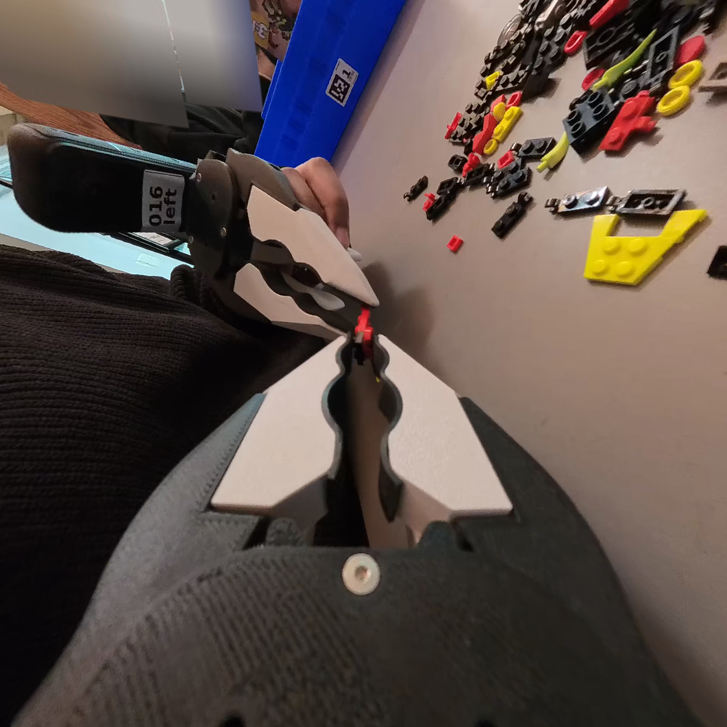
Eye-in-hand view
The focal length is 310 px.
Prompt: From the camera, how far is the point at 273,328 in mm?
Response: Roughly 362 millimeters

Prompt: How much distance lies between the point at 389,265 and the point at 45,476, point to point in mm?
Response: Roughly 250 millimeters

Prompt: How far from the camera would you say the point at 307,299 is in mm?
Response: Roughly 183 millimeters

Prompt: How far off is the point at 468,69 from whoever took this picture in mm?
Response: Roughly 221 millimeters

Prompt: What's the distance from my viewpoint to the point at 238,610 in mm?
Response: Roughly 46 millimeters

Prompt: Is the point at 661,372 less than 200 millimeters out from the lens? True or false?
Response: True

